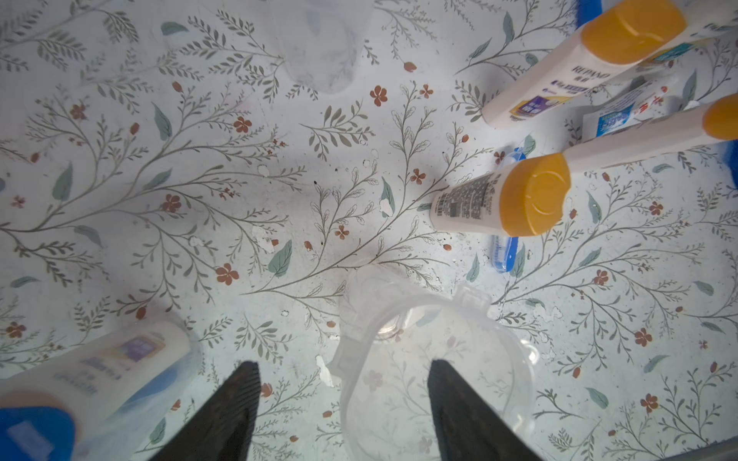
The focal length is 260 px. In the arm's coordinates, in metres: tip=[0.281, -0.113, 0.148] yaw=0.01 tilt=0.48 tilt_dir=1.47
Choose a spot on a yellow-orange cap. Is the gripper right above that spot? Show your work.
Yellow-orange cap: pixel (536, 184)
Going straight down, the gripper lands at: (343, 288)
Offset right in the image ≈ 0.097 m
Offset up in the image ≈ 0.071 m
Image right, in the arm's axes = (cos(yaw), sin(yaw)) = (cos(0.01), sin(0.01)) = (1.000, 0.010)
Image up, in the arm's axes = (-sin(yaw), cos(yaw)) = (-0.010, 1.000)
Move = offset right × image right + offset up × image up = 0.097 × (1.000, 0.010) + 0.071 × (-0.010, 1.000) = (0.096, 0.072) m
Goal = tip + move = (0.281, -0.113) + (0.096, 0.072) = (0.377, -0.041) m
Distance to move = √(0.096² + 0.072²) = 0.120 m
Lined up (within 0.02 m)? 0.120 ≥ 0.02, so no
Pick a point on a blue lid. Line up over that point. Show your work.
Blue lid: pixel (47, 433)
Going straight down, the gripper lands at: (343, 288)
Offset right in the image ≈ -0.119 m
Offset up in the image ≈ -0.025 m
Image right, in the arm's axes = (cos(yaw), sin(yaw)) = (cos(0.01), sin(0.01)) = (1.000, 0.010)
Image up, in the arm's axes = (-sin(yaw), cos(yaw)) = (-0.010, 1.000)
Move = offset right × image right + offset up × image up = -0.119 × (1.000, 0.010) + (-0.025) × (-0.010, 1.000) = (-0.119, -0.026) m
Goal = tip + move = (0.281, -0.113) + (-0.119, -0.026) = (0.162, -0.139) m
Distance to move = √((-0.119)² + (-0.026)²) = 0.122 m
Lined up before moving (within 0.02 m)? 0.122 ≥ 0.02, so no
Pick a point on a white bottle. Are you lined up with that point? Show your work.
White bottle: pixel (621, 37)
Going straight down, the gripper lands at: (343, 288)
Offset right in the image ≈ 0.150 m
Offset up in the image ≈ 0.147 m
Image right, in the arm's axes = (cos(yaw), sin(yaw)) = (cos(0.01), sin(0.01)) = (1.000, 0.010)
Image up, in the arm's axes = (-sin(yaw), cos(yaw)) = (-0.010, 1.000)
Move = offset right × image right + offset up × image up = 0.150 × (1.000, 0.010) + 0.147 × (-0.010, 1.000) = (0.149, 0.148) m
Goal = tip + move = (0.281, -0.113) + (0.149, 0.148) = (0.430, 0.035) m
Distance to move = √(0.149² + 0.148²) = 0.210 m
Lined up (within 0.02 m)? 0.210 ≥ 0.02, so no
